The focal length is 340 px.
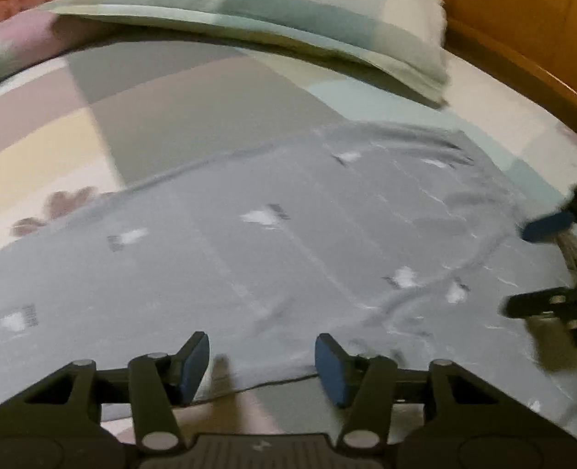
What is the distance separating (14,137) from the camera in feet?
1.017

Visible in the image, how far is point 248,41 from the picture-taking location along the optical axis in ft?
1.613

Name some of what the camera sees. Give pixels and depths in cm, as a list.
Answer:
- grey printed trousers [219, 262]: 22.0 cm

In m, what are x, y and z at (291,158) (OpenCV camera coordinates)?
(0.003, -0.067, 0.298)

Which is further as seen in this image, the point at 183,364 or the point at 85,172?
the point at 85,172

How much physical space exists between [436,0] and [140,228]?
0.632 metres

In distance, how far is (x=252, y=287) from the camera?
0.687ft

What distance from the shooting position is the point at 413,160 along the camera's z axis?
0.314m

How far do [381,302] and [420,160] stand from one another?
6.92 inches

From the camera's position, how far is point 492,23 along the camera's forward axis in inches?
21.23

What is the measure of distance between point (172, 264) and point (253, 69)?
0.325m

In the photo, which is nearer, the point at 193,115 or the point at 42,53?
the point at 193,115

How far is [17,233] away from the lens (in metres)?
0.219

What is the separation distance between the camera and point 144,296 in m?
0.198

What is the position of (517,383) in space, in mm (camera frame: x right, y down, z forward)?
(156, 95, 175)

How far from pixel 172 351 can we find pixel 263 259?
0.084 meters

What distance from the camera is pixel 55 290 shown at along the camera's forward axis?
19.2cm

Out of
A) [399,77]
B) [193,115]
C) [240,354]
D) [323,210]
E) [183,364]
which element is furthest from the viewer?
[399,77]
